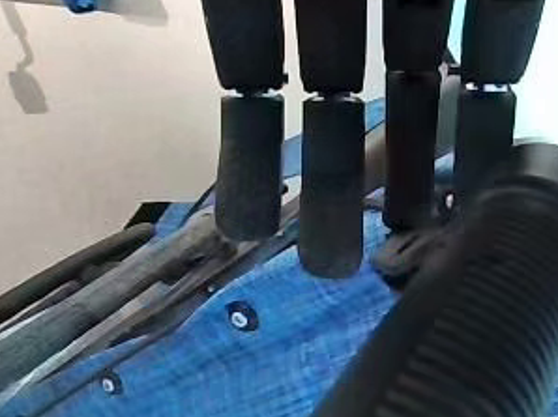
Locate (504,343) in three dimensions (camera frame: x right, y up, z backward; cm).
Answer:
(2.4, -1.4, -5.8)

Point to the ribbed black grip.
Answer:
(448, 404)

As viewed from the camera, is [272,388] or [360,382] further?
[272,388]

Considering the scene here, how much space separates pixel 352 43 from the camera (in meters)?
0.118

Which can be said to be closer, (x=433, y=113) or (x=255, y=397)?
(x=433, y=113)

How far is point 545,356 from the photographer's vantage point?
0.060 m

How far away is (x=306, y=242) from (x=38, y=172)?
674 millimetres

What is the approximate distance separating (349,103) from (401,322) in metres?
0.080

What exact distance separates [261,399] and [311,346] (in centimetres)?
4.2

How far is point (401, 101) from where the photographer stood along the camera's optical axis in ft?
0.434

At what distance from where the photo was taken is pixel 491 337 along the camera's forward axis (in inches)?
2.29

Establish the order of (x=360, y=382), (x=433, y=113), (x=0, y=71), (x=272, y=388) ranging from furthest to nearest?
(x=0, y=71) → (x=272, y=388) → (x=433, y=113) → (x=360, y=382)

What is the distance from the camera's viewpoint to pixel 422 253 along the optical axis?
133 millimetres

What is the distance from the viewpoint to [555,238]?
74 millimetres

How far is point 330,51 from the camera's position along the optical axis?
0.119 meters

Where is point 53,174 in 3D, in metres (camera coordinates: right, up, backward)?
(-0.270, 0.043, -0.753)

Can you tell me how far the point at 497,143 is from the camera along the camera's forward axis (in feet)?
0.394
